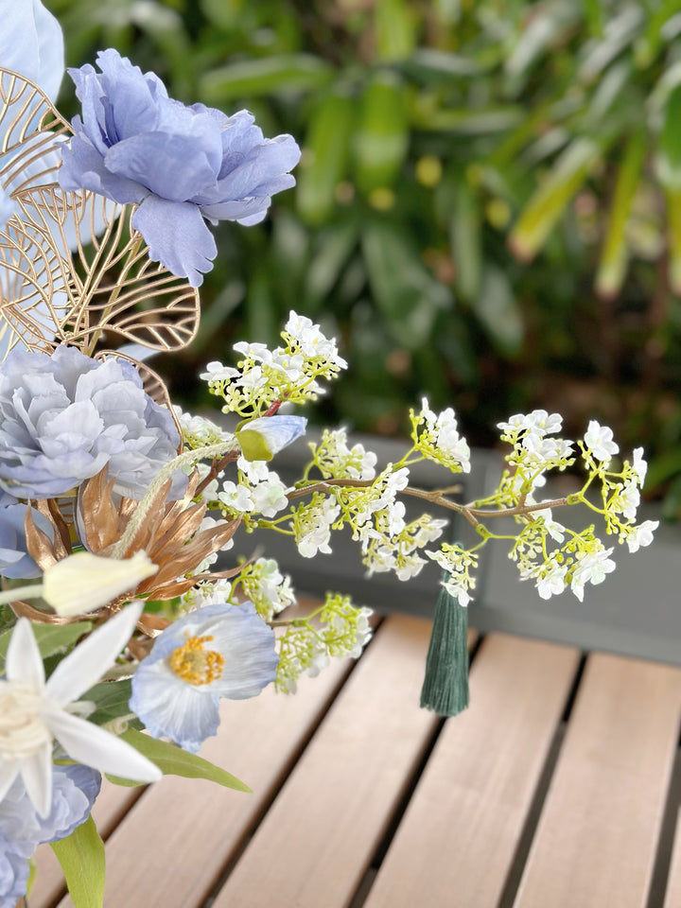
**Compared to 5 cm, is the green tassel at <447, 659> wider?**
No

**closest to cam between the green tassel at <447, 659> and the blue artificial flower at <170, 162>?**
That's the blue artificial flower.

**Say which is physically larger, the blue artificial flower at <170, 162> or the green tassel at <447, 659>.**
Probably the blue artificial flower.

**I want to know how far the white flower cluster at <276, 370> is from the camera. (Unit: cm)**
Its depth is about 81.6 cm.

